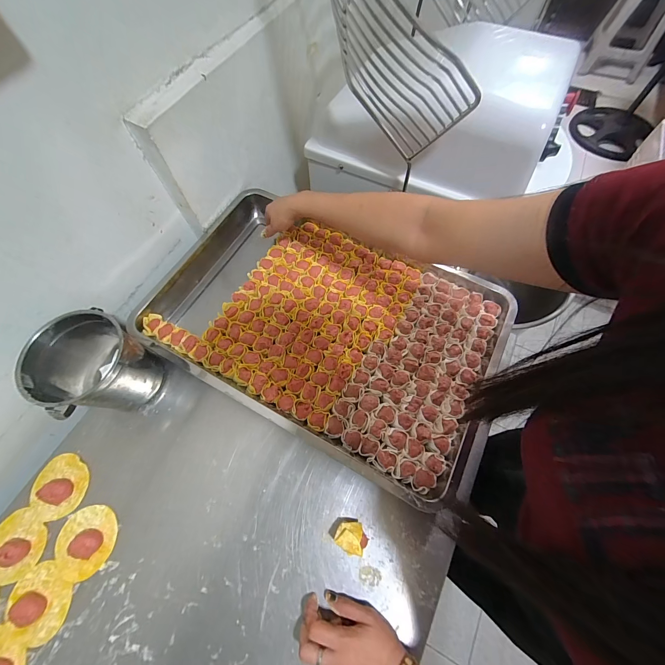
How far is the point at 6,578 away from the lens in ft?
1.309

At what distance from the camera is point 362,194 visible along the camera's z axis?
39.7cm

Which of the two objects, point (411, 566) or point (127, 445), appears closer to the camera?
point (411, 566)

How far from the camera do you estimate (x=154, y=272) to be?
21.70 inches

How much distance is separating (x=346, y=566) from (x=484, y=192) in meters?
0.662

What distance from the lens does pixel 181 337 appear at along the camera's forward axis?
1.667 feet

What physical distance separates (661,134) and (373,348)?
189.8 centimetres

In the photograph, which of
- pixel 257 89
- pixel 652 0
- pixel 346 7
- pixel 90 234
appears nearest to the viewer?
pixel 346 7

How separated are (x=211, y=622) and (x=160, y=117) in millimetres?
685

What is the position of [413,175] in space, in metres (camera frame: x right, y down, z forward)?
(0.158, -0.306, 0.566)

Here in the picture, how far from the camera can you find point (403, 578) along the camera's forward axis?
0.394m

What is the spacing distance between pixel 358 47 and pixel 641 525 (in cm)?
58.7

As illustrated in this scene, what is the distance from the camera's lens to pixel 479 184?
1.770ft

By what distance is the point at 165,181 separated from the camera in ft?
1.597

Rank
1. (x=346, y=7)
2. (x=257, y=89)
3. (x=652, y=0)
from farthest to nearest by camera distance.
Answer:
(x=652, y=0) → (x=257, y=89) → (x=346, y=7)

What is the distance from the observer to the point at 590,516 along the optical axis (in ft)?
0.580

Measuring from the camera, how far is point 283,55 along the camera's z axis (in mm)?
558

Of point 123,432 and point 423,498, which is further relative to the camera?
point 123,432

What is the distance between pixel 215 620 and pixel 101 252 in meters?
0.555

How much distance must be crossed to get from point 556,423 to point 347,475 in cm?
31.6

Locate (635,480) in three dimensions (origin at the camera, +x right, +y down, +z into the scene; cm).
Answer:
(17.1, 8.3, 16.4)

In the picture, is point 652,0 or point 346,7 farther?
point 652,0

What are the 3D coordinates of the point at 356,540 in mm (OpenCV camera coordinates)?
(32, 279, 390)
